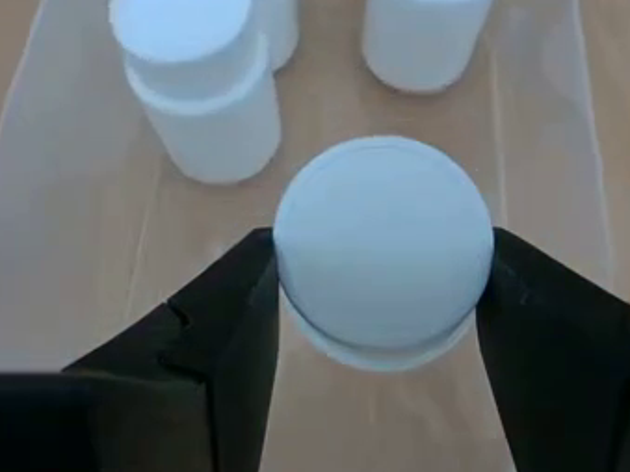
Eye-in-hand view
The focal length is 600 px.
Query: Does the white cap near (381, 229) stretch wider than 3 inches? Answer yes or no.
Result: no
